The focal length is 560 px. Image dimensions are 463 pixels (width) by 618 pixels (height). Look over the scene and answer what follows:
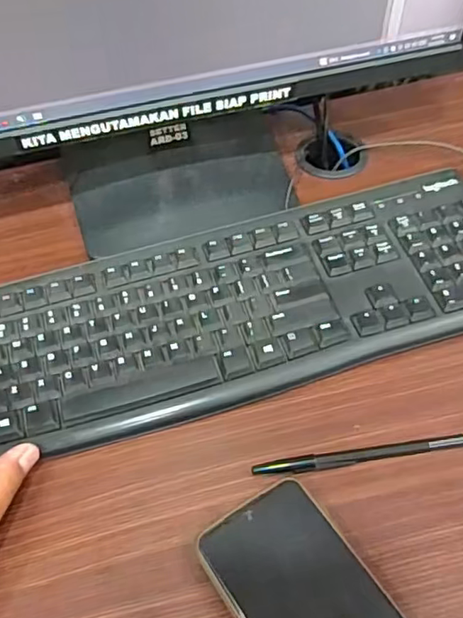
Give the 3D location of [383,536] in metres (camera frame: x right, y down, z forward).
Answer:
(0.092, 0.139, 0.332)

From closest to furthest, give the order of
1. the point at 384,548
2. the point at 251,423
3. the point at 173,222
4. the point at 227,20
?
the point at 384,548, the point at 251,423, the point at 173,222, the point at 227,20

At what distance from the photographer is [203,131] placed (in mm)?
540

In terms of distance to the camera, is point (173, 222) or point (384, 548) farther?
point (173, 222)

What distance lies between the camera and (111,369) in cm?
39.1

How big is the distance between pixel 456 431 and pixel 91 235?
12.83 inches

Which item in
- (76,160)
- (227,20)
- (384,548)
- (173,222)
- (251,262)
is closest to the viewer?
(384,548)

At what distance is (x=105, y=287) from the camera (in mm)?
434

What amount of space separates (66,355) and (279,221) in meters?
0.203

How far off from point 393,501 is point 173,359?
0.172 meters

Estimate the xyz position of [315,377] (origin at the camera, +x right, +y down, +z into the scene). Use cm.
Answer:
(5.8, 5.0, 39.5)

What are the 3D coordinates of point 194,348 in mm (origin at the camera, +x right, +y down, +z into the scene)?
(-27, 30, 398)

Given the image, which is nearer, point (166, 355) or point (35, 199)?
point (166, 355)

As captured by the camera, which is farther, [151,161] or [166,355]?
[151,161]

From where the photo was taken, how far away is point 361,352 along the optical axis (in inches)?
15.69

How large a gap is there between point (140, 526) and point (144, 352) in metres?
0.119

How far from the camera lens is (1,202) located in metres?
0.533

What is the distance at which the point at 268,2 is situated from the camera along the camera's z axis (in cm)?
66.3

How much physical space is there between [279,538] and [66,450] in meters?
0.152

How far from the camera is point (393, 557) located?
32.4cm

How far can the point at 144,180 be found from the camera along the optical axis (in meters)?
0.517

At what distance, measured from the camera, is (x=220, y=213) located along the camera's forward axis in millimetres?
494

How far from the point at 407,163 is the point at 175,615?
425mm
